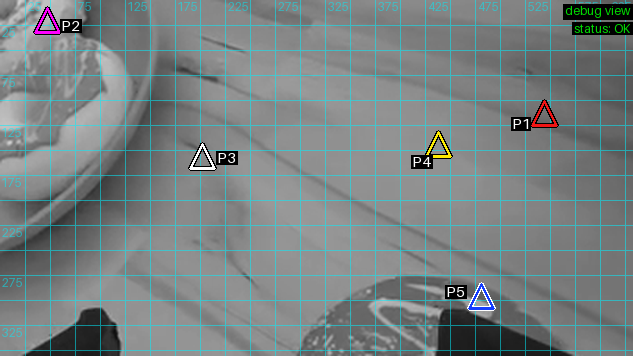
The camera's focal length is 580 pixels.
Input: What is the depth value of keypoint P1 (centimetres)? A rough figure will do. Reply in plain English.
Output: It's roughly 24 cm from the lens.
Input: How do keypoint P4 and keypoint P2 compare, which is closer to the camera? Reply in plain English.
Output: Looks like keypoint P4.
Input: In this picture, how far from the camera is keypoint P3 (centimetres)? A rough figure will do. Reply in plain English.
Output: Looks like 26 cm.
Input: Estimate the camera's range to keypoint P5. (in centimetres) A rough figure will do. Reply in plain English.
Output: 17 cm.
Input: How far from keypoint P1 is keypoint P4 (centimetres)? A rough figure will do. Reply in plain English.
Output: Somewhere around 4 cm.
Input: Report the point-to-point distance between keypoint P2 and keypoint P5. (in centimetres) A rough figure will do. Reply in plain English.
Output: The distance is about 24 cm.
